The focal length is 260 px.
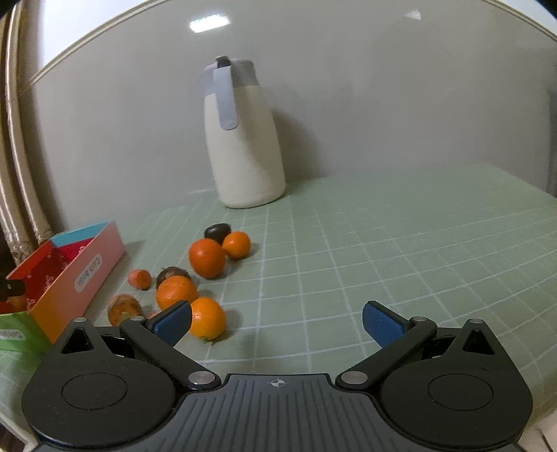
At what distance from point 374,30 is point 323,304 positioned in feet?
1.92

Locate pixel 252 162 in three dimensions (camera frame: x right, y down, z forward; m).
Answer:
(-0.041, -0.125, 0.411)

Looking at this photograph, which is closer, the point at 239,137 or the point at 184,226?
the point at 239,137

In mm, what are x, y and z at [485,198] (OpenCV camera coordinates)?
(342, -67, 325)

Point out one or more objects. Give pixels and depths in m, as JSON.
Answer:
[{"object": "cream jug", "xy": [242, 146], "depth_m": 0.395}, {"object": "box", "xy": [87, 275], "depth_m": 0.259}]

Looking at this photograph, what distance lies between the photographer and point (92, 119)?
501 mm

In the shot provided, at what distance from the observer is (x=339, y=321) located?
0.615 ft

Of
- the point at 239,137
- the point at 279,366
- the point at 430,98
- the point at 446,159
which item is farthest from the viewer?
the point at 446,159

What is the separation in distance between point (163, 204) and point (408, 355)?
637 millimetres

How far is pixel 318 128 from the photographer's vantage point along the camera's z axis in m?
0.52

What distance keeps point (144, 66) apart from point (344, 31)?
1.511ft

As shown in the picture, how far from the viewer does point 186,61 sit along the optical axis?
45.4 centimetres

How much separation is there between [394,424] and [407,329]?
5.4cm

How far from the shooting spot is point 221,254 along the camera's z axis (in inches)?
10.26

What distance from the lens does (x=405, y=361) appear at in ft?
0.21

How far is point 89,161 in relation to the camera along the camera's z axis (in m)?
0.55

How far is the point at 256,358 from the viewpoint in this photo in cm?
16.8

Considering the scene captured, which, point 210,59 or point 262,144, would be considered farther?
point 210,59
